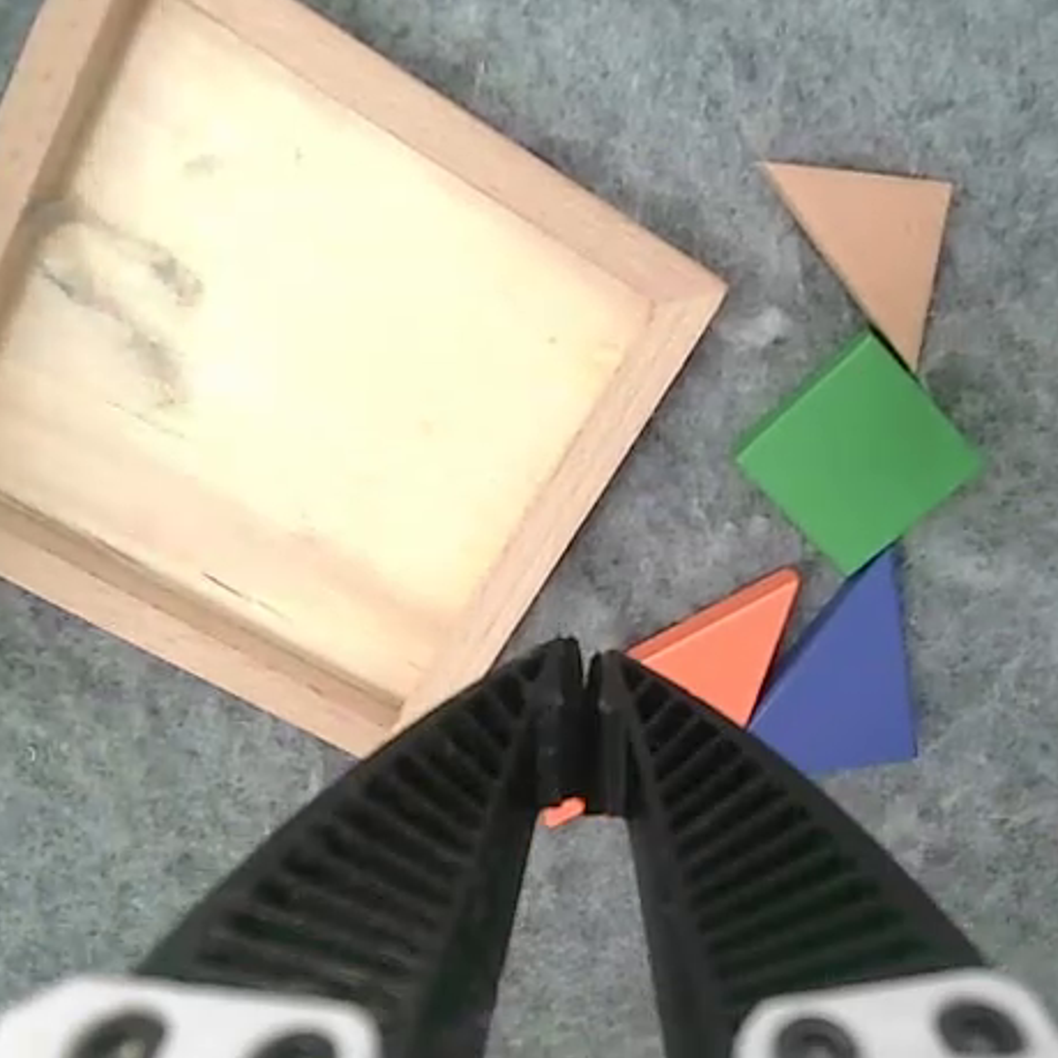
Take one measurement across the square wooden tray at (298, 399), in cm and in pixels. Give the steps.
Real size ≈ 12.4 cm
Edge pixels: (86, 619), (421, 86)
Size in pixels = √((421 - 86)² + (619 - 86)²) = 630 px
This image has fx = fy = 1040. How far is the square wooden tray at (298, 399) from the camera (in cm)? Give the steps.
Depth = focal length · real size / size in pixels = 1040 · 12.4 / 630 = 20.5 cm
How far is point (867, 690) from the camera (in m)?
0.226
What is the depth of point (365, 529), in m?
0.216
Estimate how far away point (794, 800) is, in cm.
9.9
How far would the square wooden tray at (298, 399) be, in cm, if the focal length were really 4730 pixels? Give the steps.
Depth = focal length · real size / size in pixels = 4730 · 12.4 / 630 = 93.1 cm
